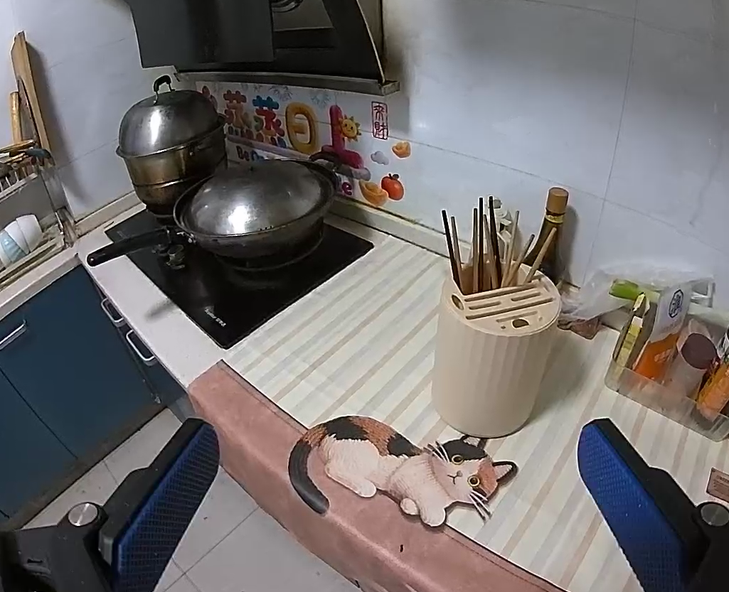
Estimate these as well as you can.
From the viewpoint of this photo, the spot at pixel (343, 241) is 96.8 centimetres away.
Comparing the spot at pixel (217, 409) with the spot at pixel (240, 79), the object at greater depth is the spot at pixel (240, 79).
The spot at pixel (217, 335) appears at a camera distance of 76.1 centimetres.
In this image, the depth of the spot at pixel (131, 273) is roughly 94.6 centimetres.
The difference in camera distance, the spot at pixel (60, 262) minus the spot at pixel (604, 588), is 65.4 centimetres.
In the real scene, the spot at pixel (217, 409) and the spot at pixel (240, 79) are separated by 76.7 centimetres, point to point.
